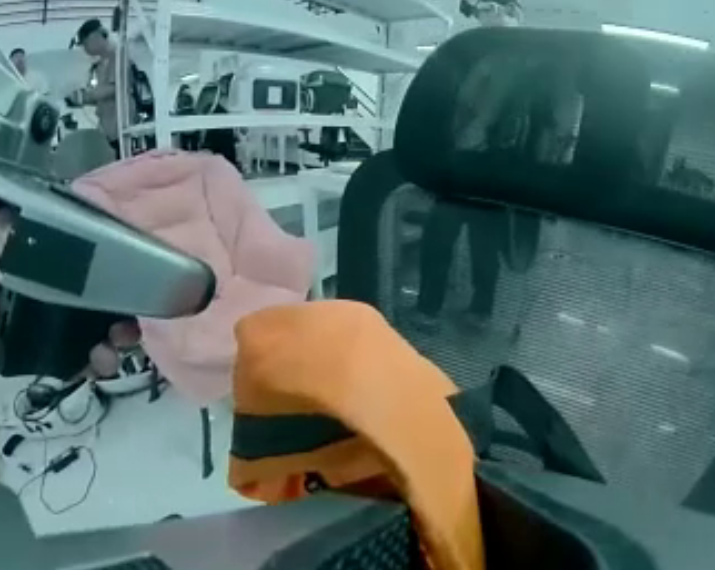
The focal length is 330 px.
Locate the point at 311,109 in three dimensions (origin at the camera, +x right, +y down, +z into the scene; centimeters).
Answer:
(-28.5, -95.0, 177.8)

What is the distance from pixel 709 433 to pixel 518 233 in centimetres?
28.1

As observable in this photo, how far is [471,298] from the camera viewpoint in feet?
1.14

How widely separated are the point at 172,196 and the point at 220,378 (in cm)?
71.3

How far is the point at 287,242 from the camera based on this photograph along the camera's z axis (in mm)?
1308

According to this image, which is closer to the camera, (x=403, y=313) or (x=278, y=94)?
(x=403, y=313)

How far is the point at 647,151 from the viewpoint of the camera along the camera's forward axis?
0.624 feet

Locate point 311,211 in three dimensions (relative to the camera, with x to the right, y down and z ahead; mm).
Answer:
(-248, -386, 1813)

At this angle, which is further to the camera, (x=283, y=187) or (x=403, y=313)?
(x=283, y=187)

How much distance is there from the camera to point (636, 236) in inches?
8.89

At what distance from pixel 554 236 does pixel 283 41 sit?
1906 mm

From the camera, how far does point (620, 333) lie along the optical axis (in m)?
0.25

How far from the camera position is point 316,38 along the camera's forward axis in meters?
1.53

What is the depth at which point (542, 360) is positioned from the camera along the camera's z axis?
0.992 feet

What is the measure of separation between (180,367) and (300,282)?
0.50m

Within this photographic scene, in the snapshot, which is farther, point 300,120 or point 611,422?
point 300,120

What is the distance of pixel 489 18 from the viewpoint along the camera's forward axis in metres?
1.11

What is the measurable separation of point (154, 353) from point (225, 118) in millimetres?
963

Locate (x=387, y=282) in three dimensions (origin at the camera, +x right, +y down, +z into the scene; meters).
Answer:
(0.035, -0.003, 0.401)

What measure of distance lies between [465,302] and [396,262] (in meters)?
0.10

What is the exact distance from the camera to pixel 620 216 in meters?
0.22
